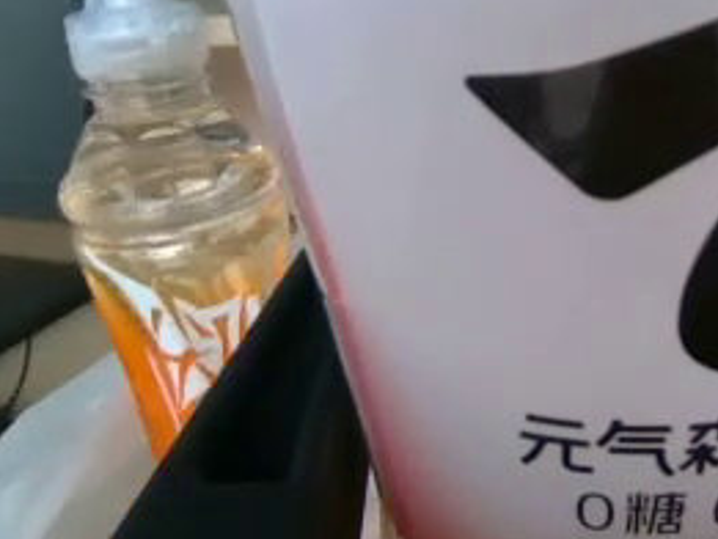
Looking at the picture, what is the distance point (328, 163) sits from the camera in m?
0.062

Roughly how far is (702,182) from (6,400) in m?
0.510

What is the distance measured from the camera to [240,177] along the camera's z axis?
276 millimetres

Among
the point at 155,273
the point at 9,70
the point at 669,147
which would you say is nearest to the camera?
the point at 669,147

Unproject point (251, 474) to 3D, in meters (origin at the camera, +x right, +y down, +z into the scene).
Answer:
(-0.009, 0.019, 0.088)

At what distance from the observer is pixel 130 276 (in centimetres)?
27.6

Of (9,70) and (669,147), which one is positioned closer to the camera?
(669,147)

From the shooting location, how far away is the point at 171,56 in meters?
0.265

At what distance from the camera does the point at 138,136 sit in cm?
27.0

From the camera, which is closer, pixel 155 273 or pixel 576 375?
pixel 576 375

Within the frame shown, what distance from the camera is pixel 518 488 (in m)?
0.074

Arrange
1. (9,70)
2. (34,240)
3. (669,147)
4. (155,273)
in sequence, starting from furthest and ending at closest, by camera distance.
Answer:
1. (34,240)
2. (9,70)
3. (155,273)
4. (669,147)

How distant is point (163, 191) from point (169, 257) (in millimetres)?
19

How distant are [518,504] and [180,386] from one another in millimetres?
229

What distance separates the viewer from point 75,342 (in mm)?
564

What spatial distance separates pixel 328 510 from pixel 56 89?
0.391m

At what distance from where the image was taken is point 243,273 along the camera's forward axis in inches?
11.12

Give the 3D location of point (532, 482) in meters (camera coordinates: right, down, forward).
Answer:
(0.014, 0.017, 0.073)

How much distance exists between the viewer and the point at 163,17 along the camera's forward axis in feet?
0.859

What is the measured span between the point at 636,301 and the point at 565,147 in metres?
0.013

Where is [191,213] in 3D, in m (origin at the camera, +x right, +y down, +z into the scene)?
(-0.046, -0.016, 0.270)

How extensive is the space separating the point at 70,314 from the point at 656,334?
574 millimetres

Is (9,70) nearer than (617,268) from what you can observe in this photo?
No
